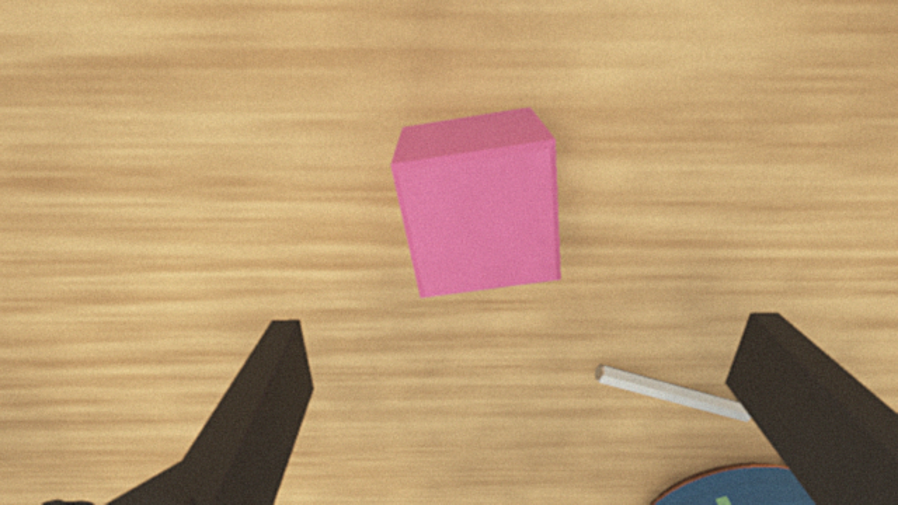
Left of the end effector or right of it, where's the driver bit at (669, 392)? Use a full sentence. Relative to my fingers, the driver bit at (669, 392) is on my right.
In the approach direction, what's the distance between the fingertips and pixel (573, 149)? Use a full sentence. For the fingertips to be even with pixel (573, 149), the arm must advance 38 millimeters.
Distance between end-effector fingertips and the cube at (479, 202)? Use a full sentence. From the fingertips, the distance to the cube at (479, 202) comes to 39 millimeters.
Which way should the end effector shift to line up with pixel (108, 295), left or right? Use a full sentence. Aligning the TCP with pixel (108, 295) requires a shift to the left.
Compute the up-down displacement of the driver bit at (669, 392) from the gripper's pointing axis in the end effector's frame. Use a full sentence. Measured in the wrist cam image, the driver bit at (669, 392)'s vertical distance from the end effector's aim line is 47 millimeters down.
